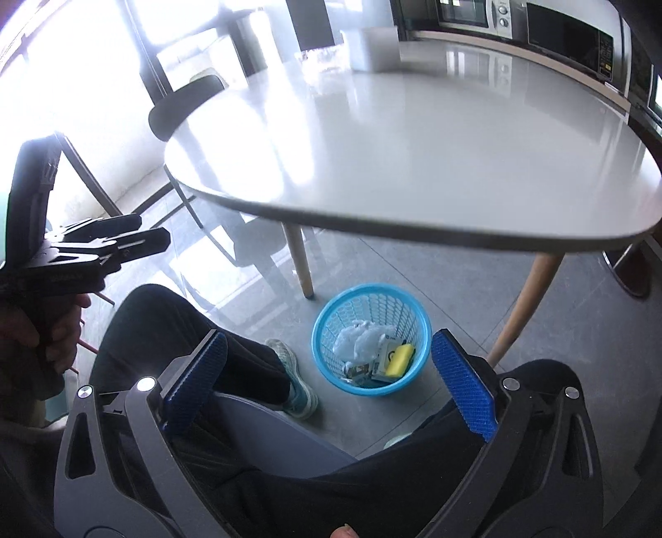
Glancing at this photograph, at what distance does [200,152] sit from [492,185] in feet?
0.642

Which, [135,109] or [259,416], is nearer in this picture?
[259,416]

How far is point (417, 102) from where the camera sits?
155mm

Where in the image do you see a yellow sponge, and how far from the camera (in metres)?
(400, 355), 0.593 metres

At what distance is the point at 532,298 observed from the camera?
0.329 meters

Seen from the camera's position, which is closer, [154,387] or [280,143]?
[154,387]

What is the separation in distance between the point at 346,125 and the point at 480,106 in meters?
0.108

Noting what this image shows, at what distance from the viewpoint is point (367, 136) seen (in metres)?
0.129

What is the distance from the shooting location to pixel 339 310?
62.9cm

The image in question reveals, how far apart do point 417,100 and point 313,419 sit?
774 millimetres

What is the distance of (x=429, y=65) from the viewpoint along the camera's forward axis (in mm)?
244

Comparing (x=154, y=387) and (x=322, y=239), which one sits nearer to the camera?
(x=154, y=387)

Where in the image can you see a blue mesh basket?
(372, 308)

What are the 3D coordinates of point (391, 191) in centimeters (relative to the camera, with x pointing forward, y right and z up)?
(9.6, 2.4, 2.7)

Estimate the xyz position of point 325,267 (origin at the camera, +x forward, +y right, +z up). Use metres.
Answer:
(0.995, -0.022, -0.021)

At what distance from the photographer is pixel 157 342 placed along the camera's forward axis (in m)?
0.308

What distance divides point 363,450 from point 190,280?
41.45 inches

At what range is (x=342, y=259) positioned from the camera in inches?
39.39

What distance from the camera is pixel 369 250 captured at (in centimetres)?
100.2
